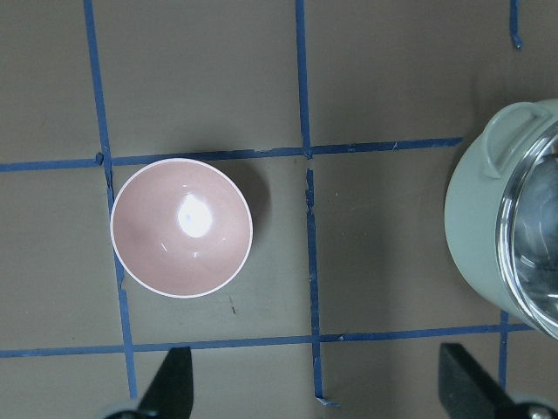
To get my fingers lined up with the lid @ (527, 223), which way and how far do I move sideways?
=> right by 0.260 metres
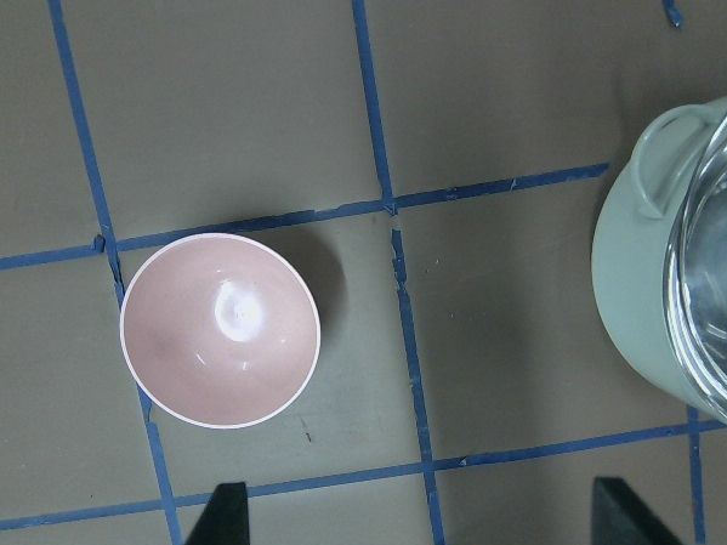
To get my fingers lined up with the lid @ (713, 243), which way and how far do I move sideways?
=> right by 0.249 metres
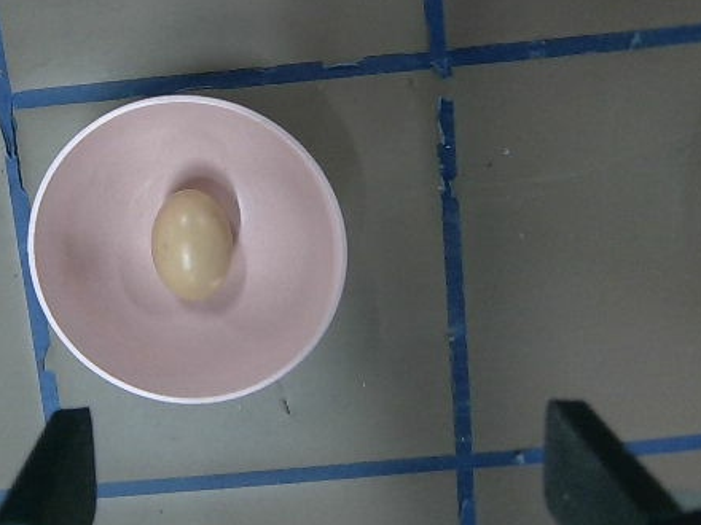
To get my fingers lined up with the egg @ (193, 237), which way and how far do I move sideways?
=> left by 0.046 metres
